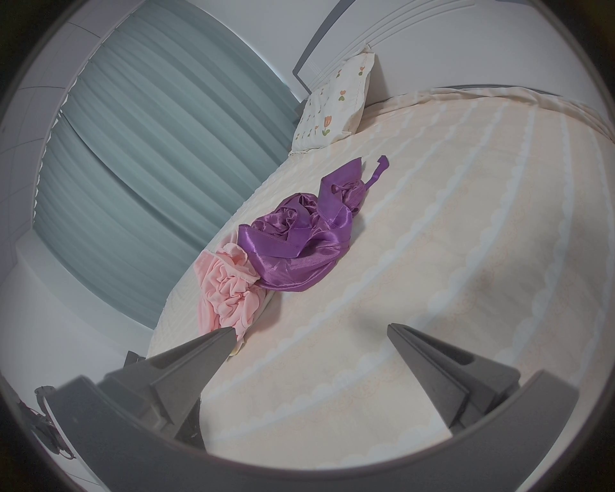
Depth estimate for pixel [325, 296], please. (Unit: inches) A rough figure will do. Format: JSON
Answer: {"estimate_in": 8}
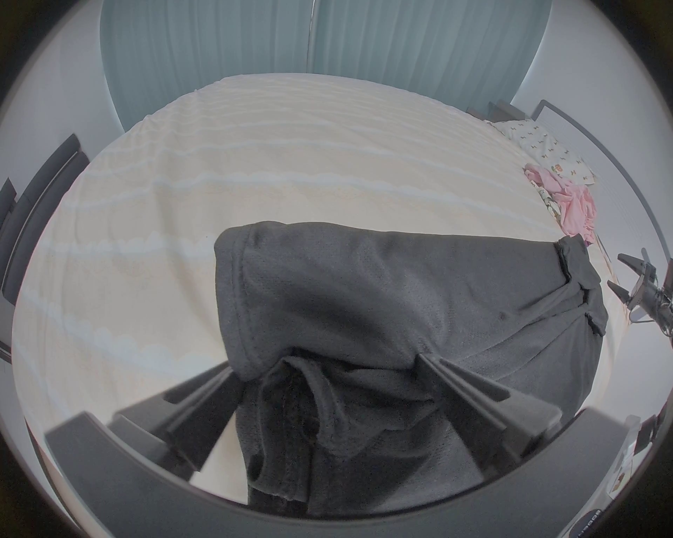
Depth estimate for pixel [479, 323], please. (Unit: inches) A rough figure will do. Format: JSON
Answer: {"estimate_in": 4}
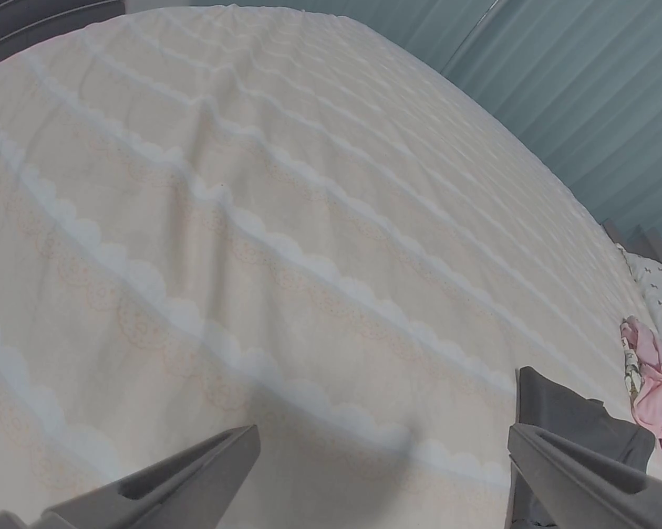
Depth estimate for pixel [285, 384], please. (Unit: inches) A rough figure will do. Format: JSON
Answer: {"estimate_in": 5}
